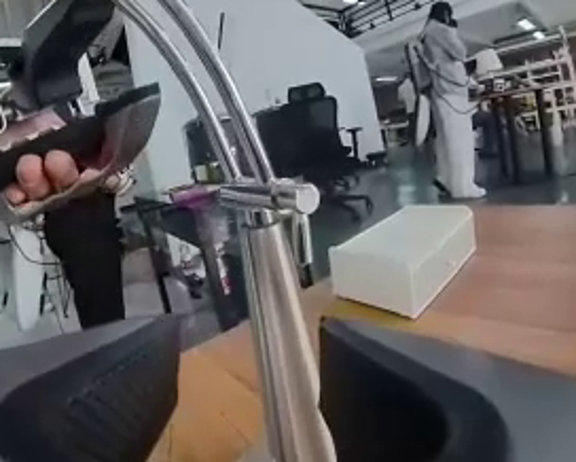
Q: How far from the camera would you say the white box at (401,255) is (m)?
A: 0.441m
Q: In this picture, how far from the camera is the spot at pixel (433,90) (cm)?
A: 224.7cm
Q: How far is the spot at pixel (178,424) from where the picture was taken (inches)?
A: 12.5in
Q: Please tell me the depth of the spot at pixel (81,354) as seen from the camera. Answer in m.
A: 0.075m
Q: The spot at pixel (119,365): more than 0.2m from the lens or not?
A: no
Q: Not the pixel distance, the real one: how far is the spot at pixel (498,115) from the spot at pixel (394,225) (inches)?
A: 112.7in
